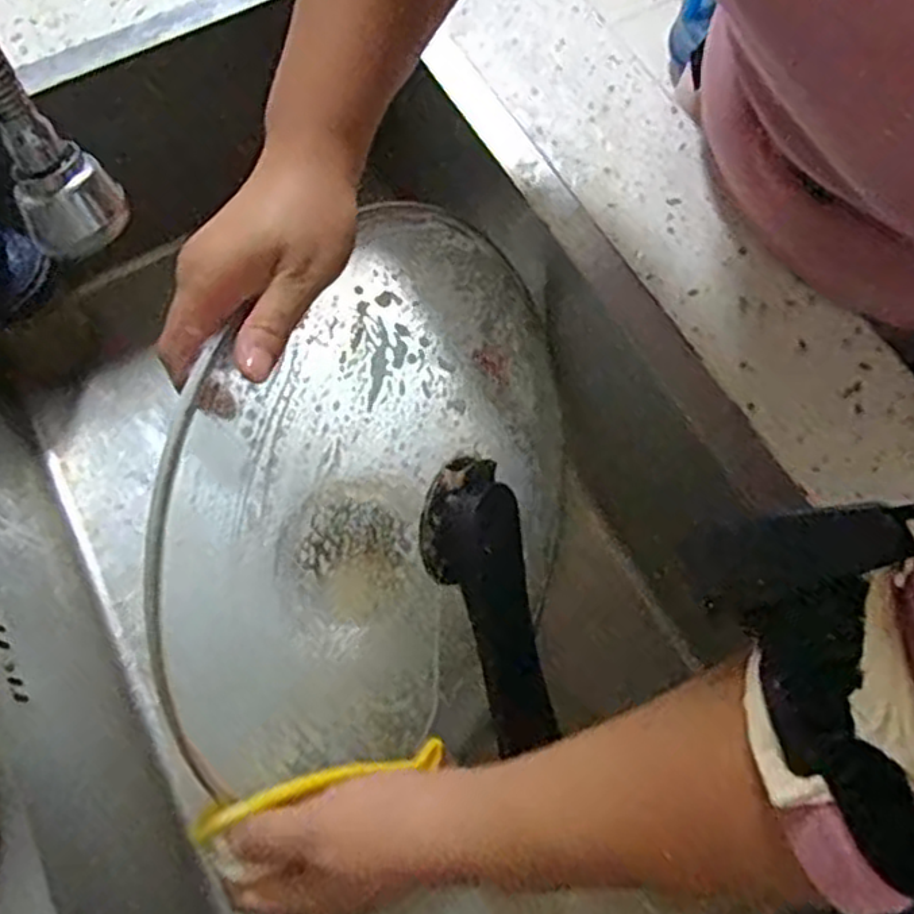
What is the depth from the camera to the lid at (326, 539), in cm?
43.5
